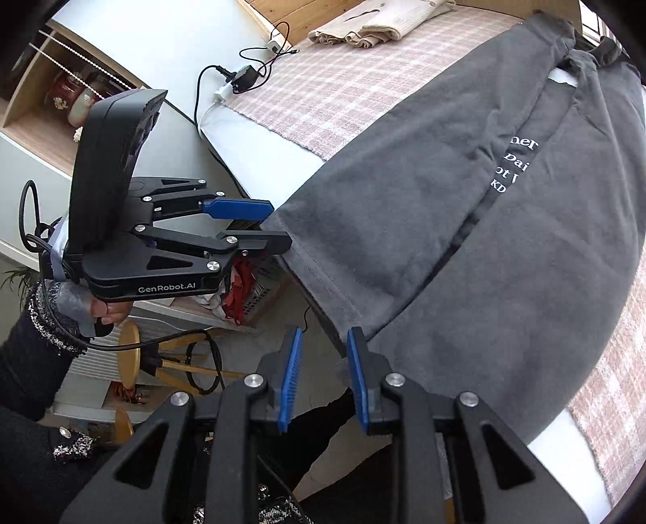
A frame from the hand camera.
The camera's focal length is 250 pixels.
- How far away from the viewer does the point at (x=124, y=284) sit? Answer in a sentence.
- The point at (x=124, y=284) is at a depth of 8.6 centimeters.
- Is it the point at (x=261, y=179) or the point at (x=215, y=119) that's farther from the camera? Answer in a sentence.
- Of the point at (x=261, y=179) and the point at (x=215, y=119), the one farther from the camera is the point at (x=215, y=119).
- Which is farther away in this picture, the point at (x=226, y=212) or the point at (x=224, y=369)? Answer in a sentence.
- Looking at the point at (x=226, y=212) and the point at (x=224, y=369), the one further back is the point at (x=224, y=369).
- dist the point at (x=224, y=369) to the point at (x=215, y=119)? Answer in a sentence.
- distance from the point at (x=224, y=369) to the point at (x=215, y=119) is roughly 112.7 centimeters
- Tell me the distance from the camera to the point at (x=397, y=228). Answer in a sentence.
- The distance between the lens and the point at (x=397, y=228) is 14.6 centimeters.
- The point at (x=261, y=179) to the point at (x=124, y=284), how far? Reply in plain English.
- Straight-line distance, the point at (x=261, y=179) to the point at (x=124, y=284): 19.8 centimeters.
- What depth does the camera see the point at (x=213, y=345) at? Answer in a sentence.
- The depth of the point at (x=213, y=345) is 106.6 centimeters.
